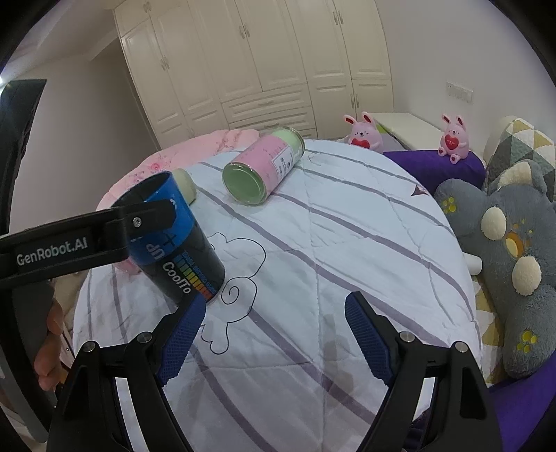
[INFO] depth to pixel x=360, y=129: 20.5 in
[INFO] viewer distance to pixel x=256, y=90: 61.1 in
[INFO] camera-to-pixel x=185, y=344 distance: 3.3 in
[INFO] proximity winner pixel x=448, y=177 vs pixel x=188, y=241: pixel x=188, y=241
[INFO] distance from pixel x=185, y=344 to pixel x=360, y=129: 24.9 in
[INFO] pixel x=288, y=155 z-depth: 11.2 in
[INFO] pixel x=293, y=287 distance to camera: 6.9 in
